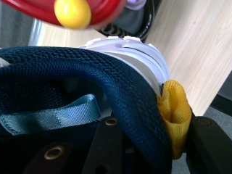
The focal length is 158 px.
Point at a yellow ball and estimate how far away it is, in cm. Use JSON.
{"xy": [72, 13], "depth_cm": 13.5}
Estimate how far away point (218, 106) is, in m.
0.599
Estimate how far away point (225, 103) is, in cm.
59.1
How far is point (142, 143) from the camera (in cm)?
6.6
